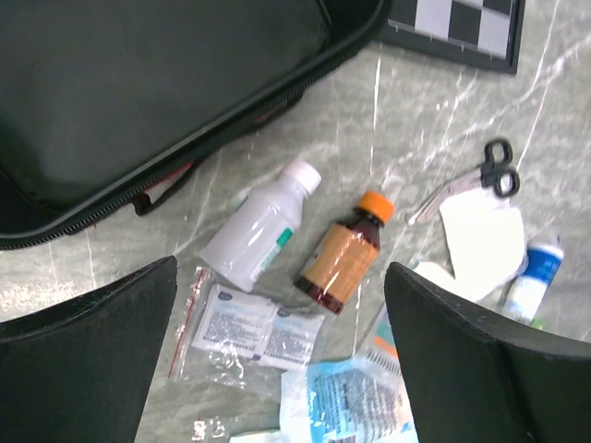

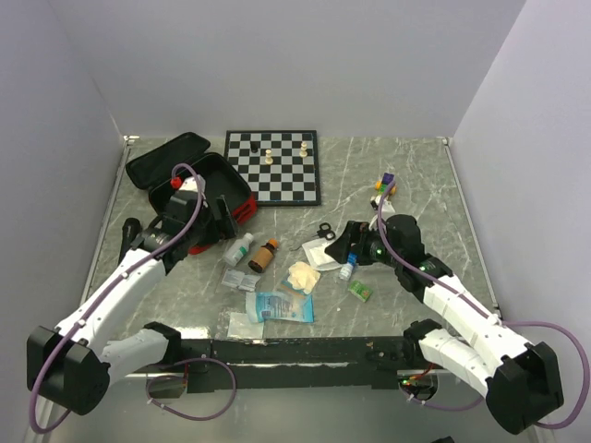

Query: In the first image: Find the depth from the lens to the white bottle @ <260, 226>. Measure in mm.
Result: 246mm.
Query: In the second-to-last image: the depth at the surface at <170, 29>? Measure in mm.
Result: 233mm.
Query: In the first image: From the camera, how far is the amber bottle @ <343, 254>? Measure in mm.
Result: 274mm.
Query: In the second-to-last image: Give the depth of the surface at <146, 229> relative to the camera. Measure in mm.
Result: 260mm.
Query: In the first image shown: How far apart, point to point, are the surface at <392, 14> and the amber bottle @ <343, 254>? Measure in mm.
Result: 200mm.
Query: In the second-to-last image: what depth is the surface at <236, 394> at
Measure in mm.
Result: 297mm.
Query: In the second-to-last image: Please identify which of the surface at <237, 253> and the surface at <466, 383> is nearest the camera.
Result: The surface at <466, 383>.
